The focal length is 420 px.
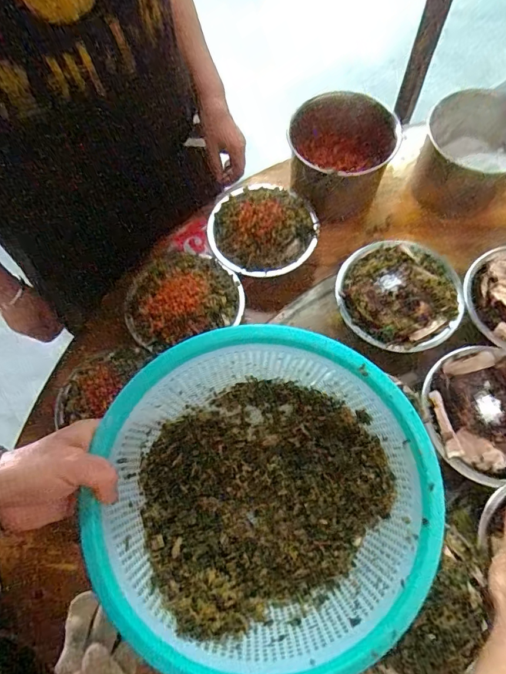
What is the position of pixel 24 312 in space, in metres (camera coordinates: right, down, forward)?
(-0.366, -0.037, 0.667)

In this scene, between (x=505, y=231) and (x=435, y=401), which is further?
(x=505, y=231)

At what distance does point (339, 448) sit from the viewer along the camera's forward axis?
38.9 centimetres

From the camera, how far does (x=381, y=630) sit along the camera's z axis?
1.005 ft

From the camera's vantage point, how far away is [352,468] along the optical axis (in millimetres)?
384

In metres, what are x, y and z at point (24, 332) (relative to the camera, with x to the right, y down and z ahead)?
(-0.373, -0.005, 0.679)

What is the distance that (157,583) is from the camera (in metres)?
0.343

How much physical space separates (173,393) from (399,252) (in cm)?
35.8

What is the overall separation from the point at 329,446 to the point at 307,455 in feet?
0.079

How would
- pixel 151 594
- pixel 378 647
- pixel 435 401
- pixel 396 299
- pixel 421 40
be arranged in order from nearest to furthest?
pixel 378 647
pixel 151 594
pixel 435 401
pixel 396 299
pixel 421 40

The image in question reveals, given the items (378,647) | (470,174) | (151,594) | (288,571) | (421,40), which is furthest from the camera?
(421,40)

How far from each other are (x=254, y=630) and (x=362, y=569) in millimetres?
108

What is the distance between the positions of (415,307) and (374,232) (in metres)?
0.192

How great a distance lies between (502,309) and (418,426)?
0.837 ft

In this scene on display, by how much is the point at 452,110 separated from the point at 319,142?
20.5cm

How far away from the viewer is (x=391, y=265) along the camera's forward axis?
546 mm

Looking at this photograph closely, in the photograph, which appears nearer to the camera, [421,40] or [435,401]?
[435,401]

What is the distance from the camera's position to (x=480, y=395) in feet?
1.546

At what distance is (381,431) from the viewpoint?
0.368 meters

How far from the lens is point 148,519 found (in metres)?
0.373

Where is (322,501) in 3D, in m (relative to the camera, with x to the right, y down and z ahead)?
(0.067, 0.159, 0.393)

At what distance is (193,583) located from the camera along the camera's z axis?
1.135ft

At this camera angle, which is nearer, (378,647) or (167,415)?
(378,647)
